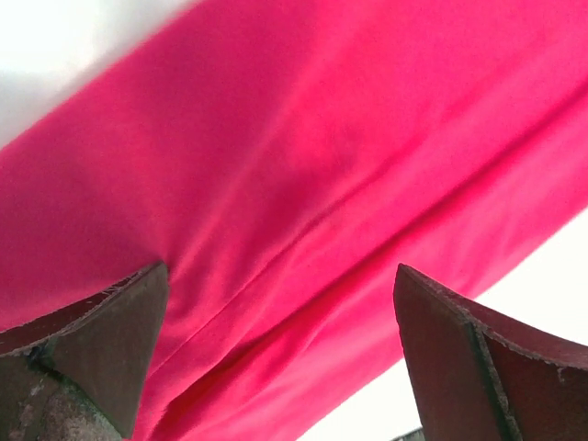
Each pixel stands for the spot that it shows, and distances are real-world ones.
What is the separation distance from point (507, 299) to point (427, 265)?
0.123 metres

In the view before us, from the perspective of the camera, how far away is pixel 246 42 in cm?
12.4

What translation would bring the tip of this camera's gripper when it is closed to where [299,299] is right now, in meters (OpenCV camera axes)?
(0.008, 0.020, 0.043)

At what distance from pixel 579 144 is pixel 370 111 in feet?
0.495

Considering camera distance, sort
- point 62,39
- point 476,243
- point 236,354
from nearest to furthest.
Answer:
1. point 62,39
2. point 236,354
3. point 476,243

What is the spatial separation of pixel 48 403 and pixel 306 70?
0.119 metres

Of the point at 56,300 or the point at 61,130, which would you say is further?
the point at 56,300

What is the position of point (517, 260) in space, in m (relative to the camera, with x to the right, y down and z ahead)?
(0.145, 0.026, 0.260)

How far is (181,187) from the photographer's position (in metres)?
0.137

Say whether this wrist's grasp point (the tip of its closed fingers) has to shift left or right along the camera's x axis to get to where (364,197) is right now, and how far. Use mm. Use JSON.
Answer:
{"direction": "right", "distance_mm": 37}

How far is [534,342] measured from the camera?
8.0 centimetres

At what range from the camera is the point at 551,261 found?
302mm

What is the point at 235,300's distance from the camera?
0.563 feet

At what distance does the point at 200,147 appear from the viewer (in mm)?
133

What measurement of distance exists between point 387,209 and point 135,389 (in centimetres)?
12.8

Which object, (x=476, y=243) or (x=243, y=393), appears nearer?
(x=243, y=393)

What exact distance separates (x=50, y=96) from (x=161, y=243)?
59 mm

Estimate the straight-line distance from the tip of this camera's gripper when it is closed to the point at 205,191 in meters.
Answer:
0.040

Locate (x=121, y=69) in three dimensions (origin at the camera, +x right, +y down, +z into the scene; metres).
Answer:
(-0.050, -0.044, 0.113)

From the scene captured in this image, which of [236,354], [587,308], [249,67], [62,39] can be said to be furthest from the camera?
[587,308]

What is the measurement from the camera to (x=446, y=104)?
170 mm

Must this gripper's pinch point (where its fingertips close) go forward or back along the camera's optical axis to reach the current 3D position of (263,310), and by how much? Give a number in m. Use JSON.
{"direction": "forward", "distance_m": 0.031}

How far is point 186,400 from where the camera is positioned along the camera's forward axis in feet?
0.637

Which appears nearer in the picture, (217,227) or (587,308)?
(217,227)

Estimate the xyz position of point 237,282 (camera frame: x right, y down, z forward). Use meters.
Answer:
(-0.024, 0.026, 0.164)

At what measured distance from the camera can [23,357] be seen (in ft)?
0.210

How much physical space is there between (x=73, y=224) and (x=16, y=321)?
0.042 m
